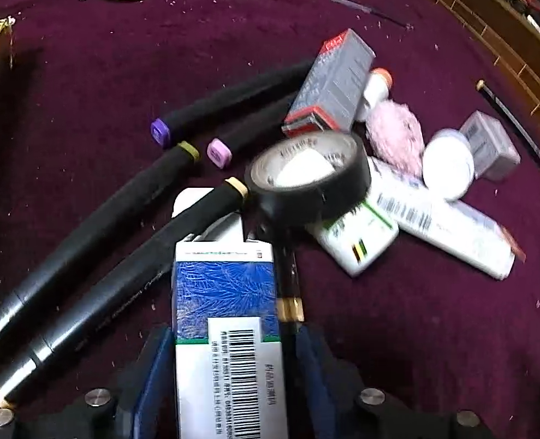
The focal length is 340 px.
**Question:** Are the camera and pixel (117, 292) more than 26 centimeters apart? Write 1 for yes and 0 for no.
**Answer:** 0

**Question:** Depth to pixel (276, 27), please. Report lengths in centimetres.
**Answer:** 28.3 centimeters

**Question:** Give me the range from the camera to pixel (311, 351). Report lengths in centimetres.
**Answer:** 9.5 centimeters

**Question:** depth from camera for pixel (18, 193)
Report lengths in centimetres.
**Answer:** 14.3 centimeters

**Question:** Estimate the distance from the camera to pixel (459, 378). Report lengths in centimetres.
**Answer:** 15.2 centimeters

